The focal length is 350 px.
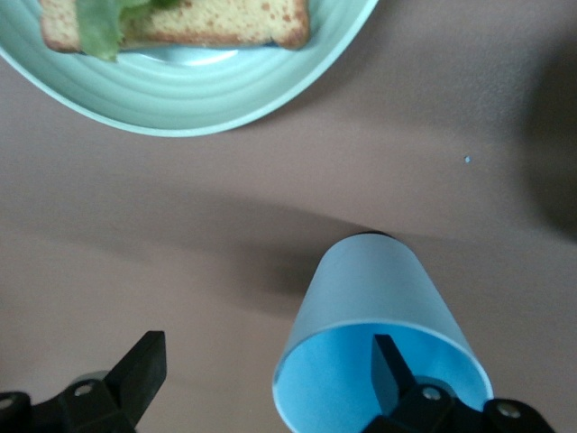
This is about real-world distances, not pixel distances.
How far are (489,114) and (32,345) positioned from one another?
348 millimetres

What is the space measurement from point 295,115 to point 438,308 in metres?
0.106

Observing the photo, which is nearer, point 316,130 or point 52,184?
point 316,130

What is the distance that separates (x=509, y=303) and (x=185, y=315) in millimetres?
197

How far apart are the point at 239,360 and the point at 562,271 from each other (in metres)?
0.201

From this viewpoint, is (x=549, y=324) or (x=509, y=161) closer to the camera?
(x=509, y=161)

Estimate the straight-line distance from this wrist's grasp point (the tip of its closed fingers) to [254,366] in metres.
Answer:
0.090

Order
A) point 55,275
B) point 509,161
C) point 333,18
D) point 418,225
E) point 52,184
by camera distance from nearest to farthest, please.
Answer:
point 333,18 < point 509,161 < point 418,225 < point 52,184 < point 55,275

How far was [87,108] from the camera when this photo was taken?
0.157 metres

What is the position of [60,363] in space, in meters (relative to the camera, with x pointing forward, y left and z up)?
(0.278, 0.185, -0.115)

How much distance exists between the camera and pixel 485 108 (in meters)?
0.153

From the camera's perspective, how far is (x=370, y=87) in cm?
15.7

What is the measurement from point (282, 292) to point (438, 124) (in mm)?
126

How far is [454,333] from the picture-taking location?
4.68 inches

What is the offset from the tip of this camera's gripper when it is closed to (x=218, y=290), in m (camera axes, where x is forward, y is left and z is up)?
(0.056, 0.035, 0.018)

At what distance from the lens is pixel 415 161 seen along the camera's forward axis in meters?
0.168

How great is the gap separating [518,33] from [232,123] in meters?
0.122

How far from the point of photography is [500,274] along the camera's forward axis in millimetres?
185

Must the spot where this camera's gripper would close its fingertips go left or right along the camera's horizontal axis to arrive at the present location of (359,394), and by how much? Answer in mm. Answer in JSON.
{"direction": "right", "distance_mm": 42}

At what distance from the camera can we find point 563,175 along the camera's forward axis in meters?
0.159

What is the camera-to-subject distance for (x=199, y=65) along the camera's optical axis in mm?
159

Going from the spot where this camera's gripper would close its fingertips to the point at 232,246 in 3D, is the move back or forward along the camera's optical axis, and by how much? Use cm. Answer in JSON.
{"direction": "forward", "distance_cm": 4.1}

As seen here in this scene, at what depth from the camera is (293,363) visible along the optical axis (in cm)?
14.7

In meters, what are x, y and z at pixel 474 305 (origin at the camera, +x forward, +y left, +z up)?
(0.195, -0.103, -0.048)

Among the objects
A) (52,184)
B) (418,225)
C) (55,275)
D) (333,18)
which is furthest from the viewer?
(55,275)

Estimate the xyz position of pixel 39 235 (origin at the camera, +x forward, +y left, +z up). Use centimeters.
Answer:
(22.5, 16.4, -1.0)
